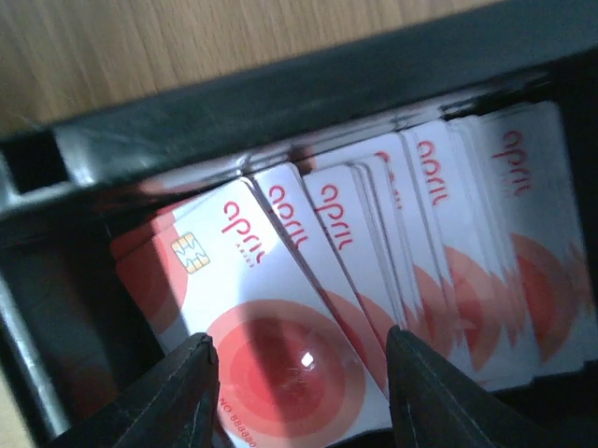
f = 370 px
1. Could you estimate how far point <304, 324> is from the camera?
0.108 m
2. What's the camera's distance to point <195, 225>?
0.104 m
3. Would you say point <502, 134> or point <437, 374> is farther from the camera?
point <502, 134>
